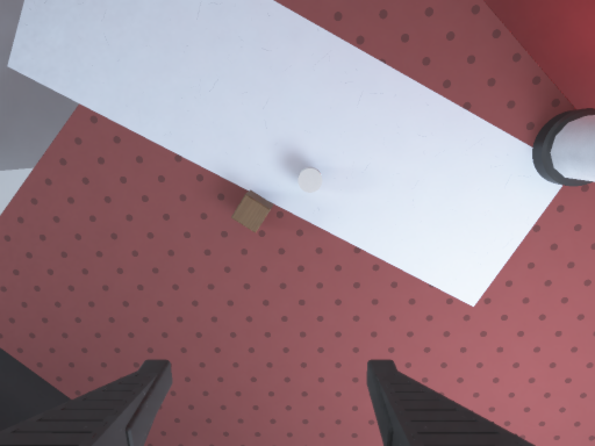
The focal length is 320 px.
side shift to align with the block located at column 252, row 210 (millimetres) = left 48
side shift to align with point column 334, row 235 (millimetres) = right 56
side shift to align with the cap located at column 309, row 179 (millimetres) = right 22
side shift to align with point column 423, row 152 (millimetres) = right 165
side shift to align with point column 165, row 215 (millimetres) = left 173
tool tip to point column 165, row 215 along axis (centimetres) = 34
